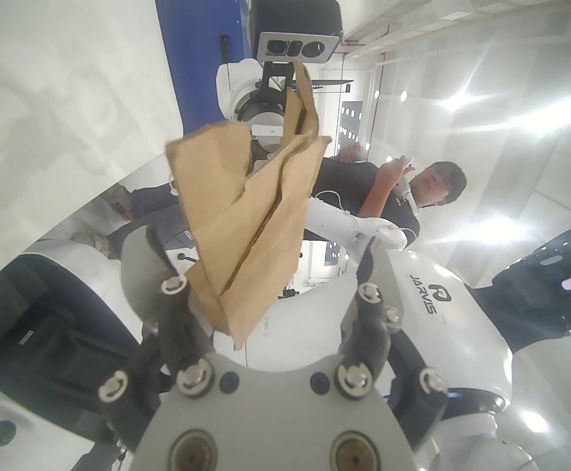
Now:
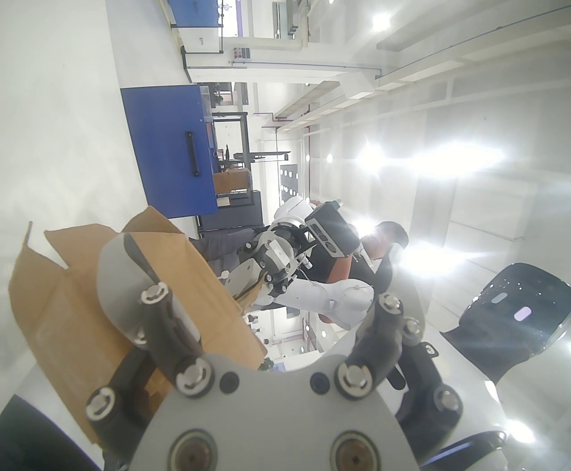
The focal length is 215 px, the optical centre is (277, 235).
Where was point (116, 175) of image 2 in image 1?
[144, 76]
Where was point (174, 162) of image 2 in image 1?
[208, 72]
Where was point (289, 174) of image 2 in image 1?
[351, 113]
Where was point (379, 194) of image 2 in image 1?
[456, 146]
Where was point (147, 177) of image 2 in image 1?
[182, 88]
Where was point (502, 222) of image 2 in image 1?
out of view
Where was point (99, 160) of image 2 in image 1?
[125, 56]
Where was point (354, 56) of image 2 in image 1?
out of view
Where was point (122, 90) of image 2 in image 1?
out of view
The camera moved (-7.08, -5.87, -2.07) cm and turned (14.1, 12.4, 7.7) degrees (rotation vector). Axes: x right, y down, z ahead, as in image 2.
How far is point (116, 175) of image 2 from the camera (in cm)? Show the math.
Same point in image 1: (144, 76)
Lens distortion: too large to triangulate
Estimated depth ≈ 44.4 cm
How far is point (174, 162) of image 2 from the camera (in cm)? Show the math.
Same point in image 1: (208, 72)
Lens distortion: too large to triangulate
Estimated depth ≈ 67.3 cm
